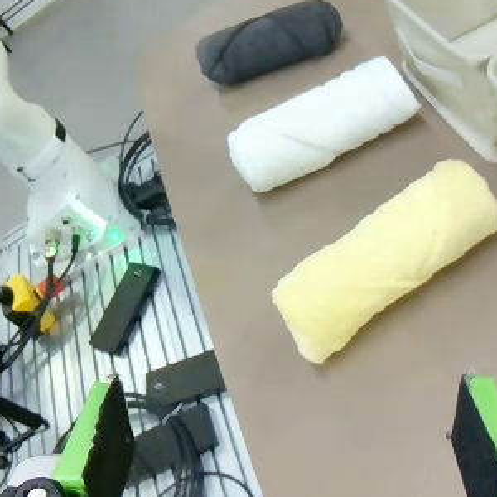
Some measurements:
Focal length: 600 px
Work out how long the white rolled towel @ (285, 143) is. Approx. 21.1 centimeters.
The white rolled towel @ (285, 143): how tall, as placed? Approx. 7.4 centimeters.
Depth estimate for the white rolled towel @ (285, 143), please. Approx. 66.0 centimeters.
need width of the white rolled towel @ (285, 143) Approx. 7.9 centimeters.
